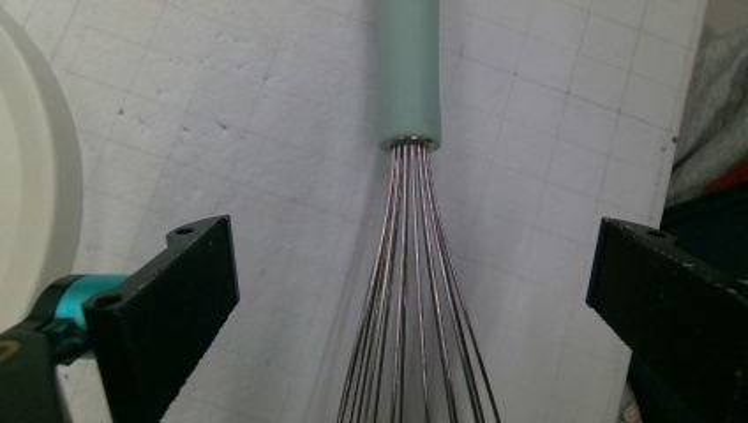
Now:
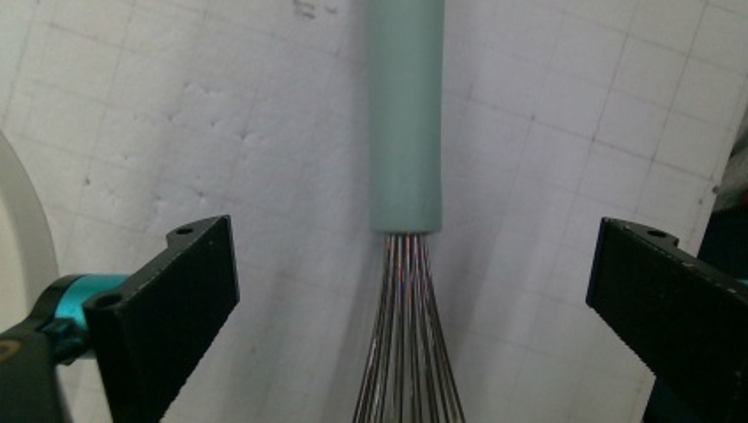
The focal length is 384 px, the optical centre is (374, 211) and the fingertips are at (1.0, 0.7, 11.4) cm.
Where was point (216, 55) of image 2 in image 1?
[246, 12]
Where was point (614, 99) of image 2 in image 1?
[583, 61]
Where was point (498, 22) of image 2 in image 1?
out of view
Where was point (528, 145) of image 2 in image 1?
[512, 95]
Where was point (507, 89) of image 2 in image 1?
[492, 49]
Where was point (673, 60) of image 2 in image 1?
[627, 33]
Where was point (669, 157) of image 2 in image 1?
[633, 111]
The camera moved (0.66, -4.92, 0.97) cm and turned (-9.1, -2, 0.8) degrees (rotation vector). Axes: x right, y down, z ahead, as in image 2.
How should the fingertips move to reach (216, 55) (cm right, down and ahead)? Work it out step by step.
Same point in image 1: (246, 12)
Lens distortion: small
Without the rotation = (246, 12) rotated by (9.1, 2, -0.8) degrees = (245, -68)
Shift in y = -68 - 55 = -123 px
Pixels from centre = -68 - 211 = -279 px
Depth = (focal length * move down - pixels from centre * move ahead) / shift = (384 * (-4.92) - (-279) * 0.97) / (-123) = (-1889.28 - (-270.63)) / (-123) = -1618.65 / (-123) = 13.2 cm
Right of the camera = (x - centre x) * depth / focal length = (216 - 374) * 13.2 / 384 = -5.4 cm
Down from the camera = (y - centre y) * depth / focal length = (55 - 211) * 13.2 / 384 = -5.4 cm
From the fingertips = (right, down, depth) - fingertips = (-5.4, -5.4, 13.2) - (1.0, 0.7, 11.4) = (-6.4, -6.1, 1.8) cm
Would the fingertips close on that exact spot? no
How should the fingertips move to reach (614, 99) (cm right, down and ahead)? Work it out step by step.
Same point in image 1: (583, 61)
Lens distortion: small
Without the rotation = (583, 61) rotated by (9.1, 2, -0.8) degrees = (616, -22)
Shift in y = -22 - 99 = -121 px
Pixels from centre = -22 - 211 = -233 px
Depth = (focal length * move down - pixels from centre * move ahead) / shift = (384 * (-4.92) - (-233) * 0.97) / (-121) = (-1889.28 - (-226.01)) / (-121) = -1663.27 / (-121) = 13.7 cm
Right of the camera = (x - centre x) * depth / focal length = (614 - 374) * 13.7 / 384 = 8.6 cm
Down from the camera = (y - centre y) * depth / focal length = (99 - 211) * 13.7 / 384 = -4.0 cm
From the fingertips = (right, down, depth) - fingertips = (8.6, -4.0, 13.7) - (1.0, 0.7, 11.4) = (7.6, -4.7, 2.3) cm
Would the fingertips close on that exact spot? no
